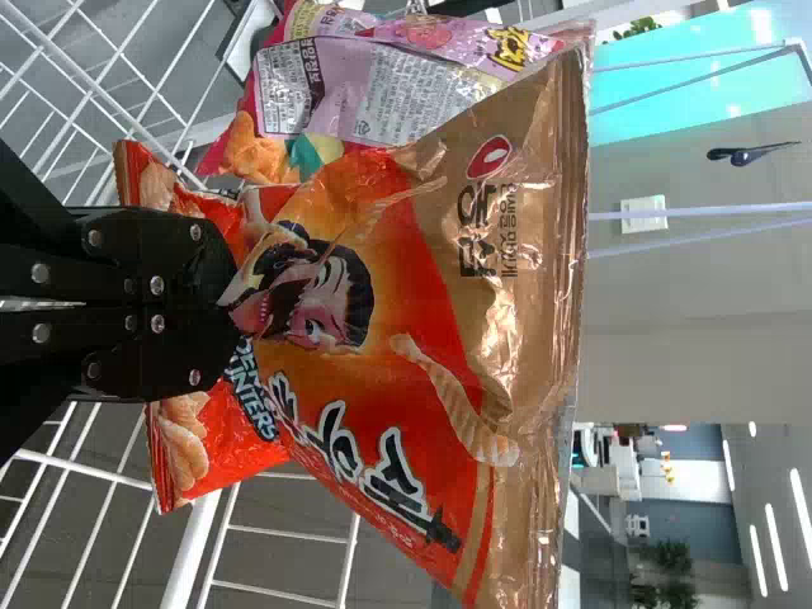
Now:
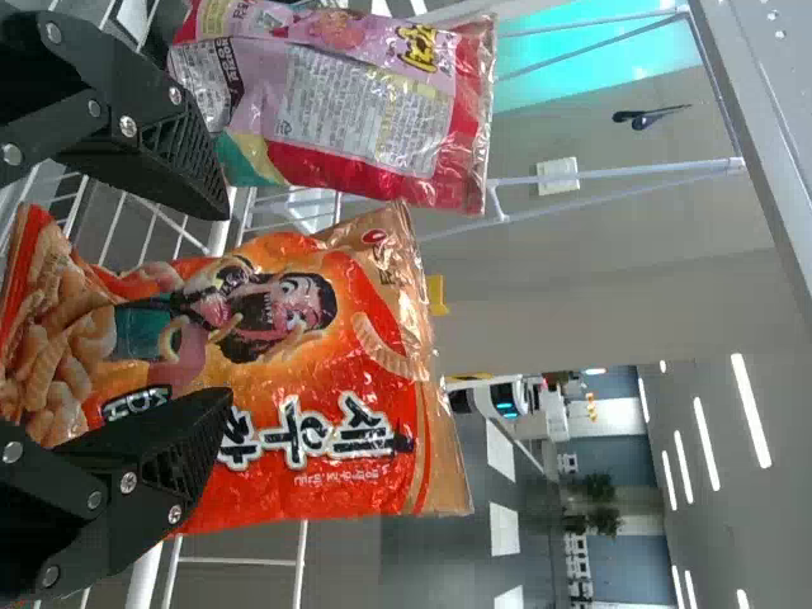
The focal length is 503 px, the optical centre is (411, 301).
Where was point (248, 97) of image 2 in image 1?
[328, 99]
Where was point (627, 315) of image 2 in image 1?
[716, 367]
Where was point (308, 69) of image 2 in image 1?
[392, 67]
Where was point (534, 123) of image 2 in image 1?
[619, 160]
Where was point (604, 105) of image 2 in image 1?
[697, 143]
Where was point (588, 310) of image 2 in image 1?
[671, 358]
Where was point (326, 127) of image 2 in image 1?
[406, 127]
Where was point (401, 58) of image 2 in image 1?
[490, 58]
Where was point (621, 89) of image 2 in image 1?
[714, 127]
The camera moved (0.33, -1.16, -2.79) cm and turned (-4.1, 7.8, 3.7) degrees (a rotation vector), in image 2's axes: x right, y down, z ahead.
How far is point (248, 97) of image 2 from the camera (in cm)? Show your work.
Same point in image 1: (328, 99)
Lens distortion: small
Without the rotation = (328, 99) rotated by (4.1, -7.8, -3.7) degrees = (236, 56)
Shift in y = 56 - 97 = -41 px
Pixels from centre = 56 - 301 = -245 px
Depth = (focal length · move down - pixels from centre · move ahead) / shift = (503 · (-1.16) - (-245) · (-2.79)) / (-41) = (-583.48 - 683.55) / (-41) = -1267.03 / (-41) = 30.9 cm
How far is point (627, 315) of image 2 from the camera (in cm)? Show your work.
Same point in image 1: (716, 367)
Lens distortion: small
Without the rotation = (716, 367) rotated by (4.1, -7.8, -3.7) degrees = (630, 311)
Shift in y = 311 - 315 = -4 px, too small to triangulate
Estimated depth ≈ 152.6 cm
